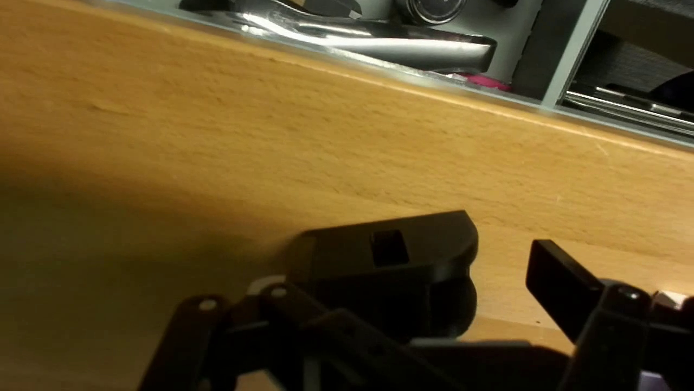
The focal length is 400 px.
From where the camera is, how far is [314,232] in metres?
0.20

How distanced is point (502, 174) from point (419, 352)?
12.8cm

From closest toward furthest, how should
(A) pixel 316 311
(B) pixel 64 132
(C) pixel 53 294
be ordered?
(A) pixel 316 311 → (B) pixel 64 132 → (C) pixel 53 294

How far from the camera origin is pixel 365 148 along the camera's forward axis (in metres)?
0.19

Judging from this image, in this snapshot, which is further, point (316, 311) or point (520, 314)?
point (520, 314)

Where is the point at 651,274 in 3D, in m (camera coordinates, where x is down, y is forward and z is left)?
(0.044, 0.228, -0.174)

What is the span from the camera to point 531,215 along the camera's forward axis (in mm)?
207

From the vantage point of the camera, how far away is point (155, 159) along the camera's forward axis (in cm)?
18.3

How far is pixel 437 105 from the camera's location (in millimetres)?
179

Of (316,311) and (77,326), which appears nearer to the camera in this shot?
(316,311)

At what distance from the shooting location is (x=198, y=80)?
16.9 centimetres

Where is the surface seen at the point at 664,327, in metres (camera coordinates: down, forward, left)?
(0.036, 0.110, -0.087)

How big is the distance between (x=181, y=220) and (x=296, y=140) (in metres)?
0.07

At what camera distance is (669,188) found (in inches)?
8.01

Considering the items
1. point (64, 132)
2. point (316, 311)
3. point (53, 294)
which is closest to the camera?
point (316, 311)

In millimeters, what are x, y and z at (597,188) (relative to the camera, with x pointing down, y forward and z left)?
(-5, 202, -126)

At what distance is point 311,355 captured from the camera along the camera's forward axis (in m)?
0.09

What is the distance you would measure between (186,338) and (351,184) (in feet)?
0.38

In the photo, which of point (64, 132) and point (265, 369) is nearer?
point (265, 369)

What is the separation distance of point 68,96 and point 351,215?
0.443ft

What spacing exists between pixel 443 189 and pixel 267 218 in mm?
89

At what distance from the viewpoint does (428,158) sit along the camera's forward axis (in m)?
0.19

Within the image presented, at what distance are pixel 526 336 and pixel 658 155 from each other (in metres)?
0.13
